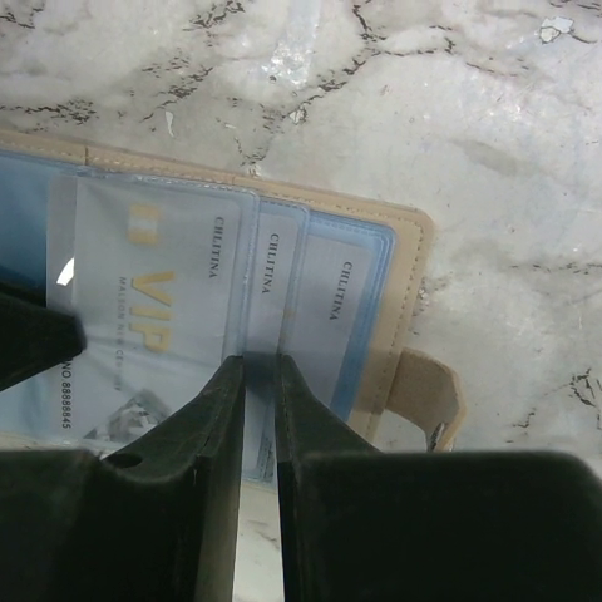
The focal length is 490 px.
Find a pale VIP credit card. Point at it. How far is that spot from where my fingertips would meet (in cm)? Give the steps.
Where the fingertips would meet: at (261, 368), depth ≈ 14.9 cm
Pale VIP credit card: at (154, 245), depth ≈ 14.1 cm
Forward = object depth − fingertip depth = 14.1 − 14.9 = -0.8 cm
Right of the fingertips ≈ -3.0 cm
Down from the fingertips ≈ -3.6 cm
Straight-line distance = √(forward² + right² + down²) = √((-0.8)² + (-3.0)² + (-3.6)²) = 4.8 cm
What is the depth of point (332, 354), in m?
0.149
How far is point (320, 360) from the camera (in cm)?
14.9
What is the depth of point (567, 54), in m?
0.123
